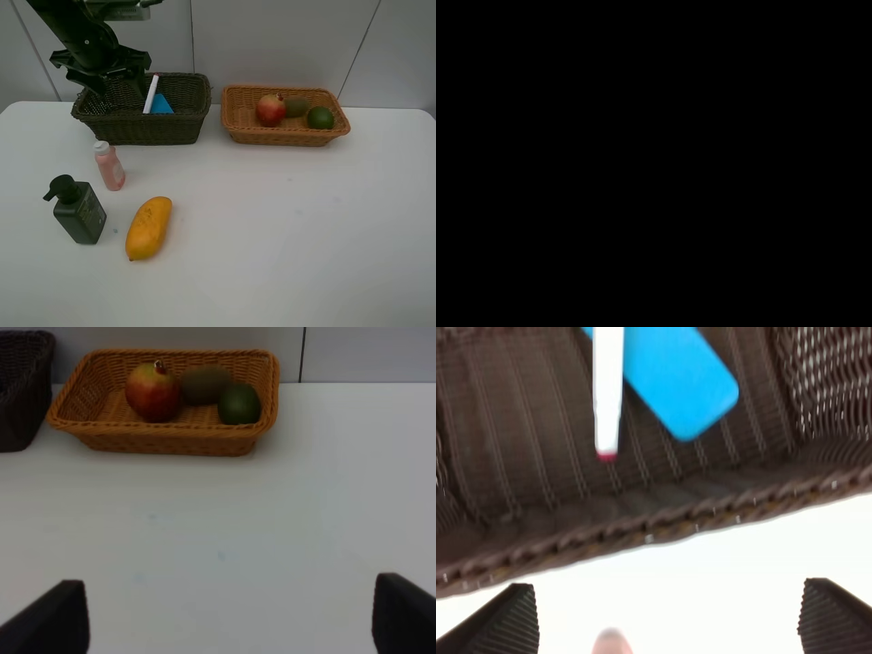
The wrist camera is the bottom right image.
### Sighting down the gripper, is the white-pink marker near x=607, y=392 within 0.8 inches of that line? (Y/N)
N

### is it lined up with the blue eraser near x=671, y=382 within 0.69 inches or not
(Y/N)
N

